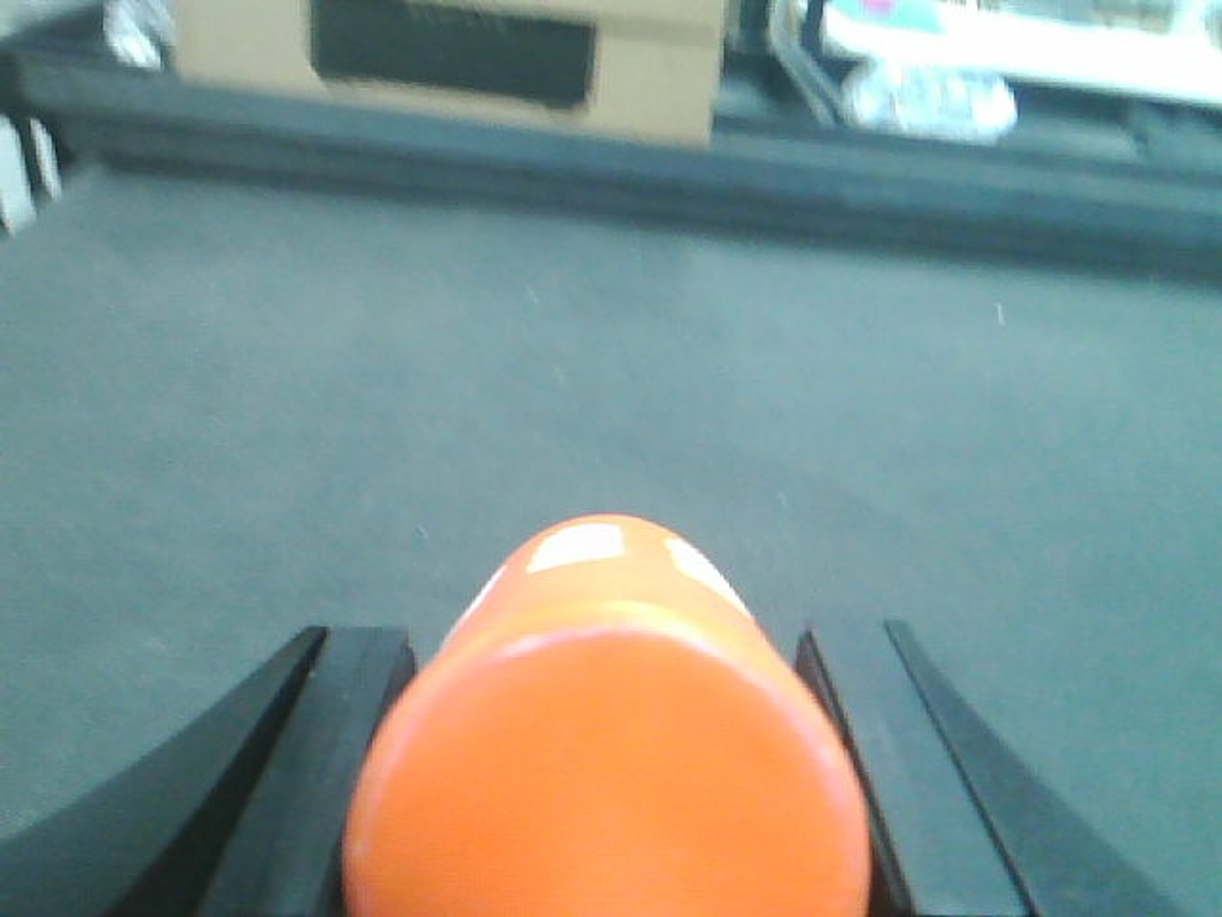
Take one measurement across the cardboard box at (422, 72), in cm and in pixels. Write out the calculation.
Physical size ≈ 44.5 cm
Opposite edges: (182, 72), (718, 72)
Size in the image = 718 - 182 = 536 px
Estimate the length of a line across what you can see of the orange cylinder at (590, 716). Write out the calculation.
Physical size ≈ 3.9 cm
Opposite edges: (388, 716), (823, 716)
Size in the image = 823 - 388 = 435 px
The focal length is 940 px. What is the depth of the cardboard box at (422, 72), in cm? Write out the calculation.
Distance from the camera = focal length · physical size / size in the image = 940 · 44.5 / 536 = 78.0 cm
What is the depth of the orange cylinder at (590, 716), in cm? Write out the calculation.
Distance from the camera = focal length · physical size / size in the image = 940 · 3.9 / 435 = 8.4 cm
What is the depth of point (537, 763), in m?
0.08
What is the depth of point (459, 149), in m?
0.80
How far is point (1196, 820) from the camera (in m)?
0.39
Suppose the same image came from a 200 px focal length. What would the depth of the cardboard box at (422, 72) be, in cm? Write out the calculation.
Distance from the camera = focal length · physical size / size in the image = 200 · 44.5 / 536 = 16.6 cm
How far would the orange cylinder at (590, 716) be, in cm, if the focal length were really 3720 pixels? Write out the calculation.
Distance from the camera = focal length · physical size / size in the image = 3720 · 3.9 / 435 = 33.4 cm
